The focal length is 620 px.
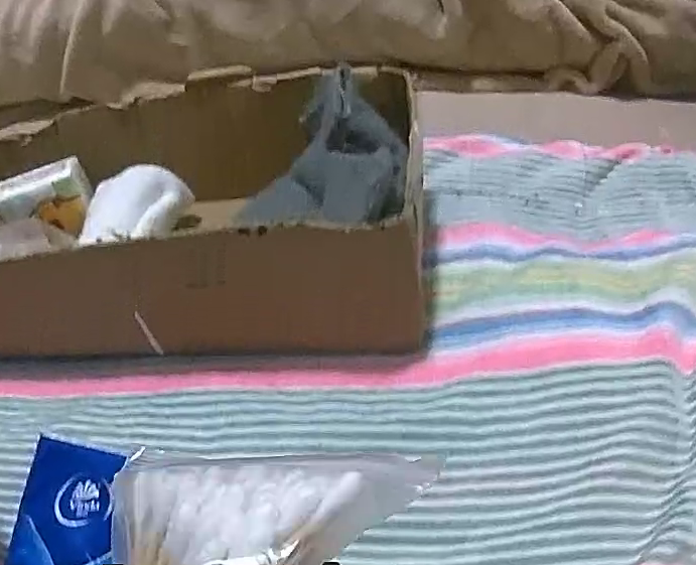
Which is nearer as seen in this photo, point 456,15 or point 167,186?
point 167,186

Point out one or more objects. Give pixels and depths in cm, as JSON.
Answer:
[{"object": "blue tissue pack", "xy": [67, 525], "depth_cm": 18.6}, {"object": "box", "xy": [188, 283], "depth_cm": 22.2}]

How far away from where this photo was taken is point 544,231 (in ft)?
0.980

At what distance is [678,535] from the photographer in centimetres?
17.2

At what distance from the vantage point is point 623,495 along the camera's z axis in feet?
0.611

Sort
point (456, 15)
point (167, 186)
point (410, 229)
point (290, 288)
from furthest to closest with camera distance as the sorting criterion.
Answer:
point (456, 15) → point (167, 186) → point (290, 288) → point (410, 229)

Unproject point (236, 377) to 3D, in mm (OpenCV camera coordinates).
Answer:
(-45, 38, 244)

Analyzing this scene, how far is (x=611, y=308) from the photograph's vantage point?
239mm

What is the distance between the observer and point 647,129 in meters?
0.420

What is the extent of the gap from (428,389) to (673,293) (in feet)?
0.385

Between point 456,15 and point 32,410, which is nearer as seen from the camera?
point 32,410

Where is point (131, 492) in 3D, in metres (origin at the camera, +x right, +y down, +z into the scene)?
(-0.043, 0.041, 0.112)

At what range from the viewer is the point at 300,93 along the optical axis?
295 millimetres

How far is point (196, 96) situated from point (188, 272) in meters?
0.126

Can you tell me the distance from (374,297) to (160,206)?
0.128 metres

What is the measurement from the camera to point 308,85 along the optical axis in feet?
0.957

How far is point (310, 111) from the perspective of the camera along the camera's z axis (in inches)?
11.55

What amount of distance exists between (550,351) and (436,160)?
0.148 meters
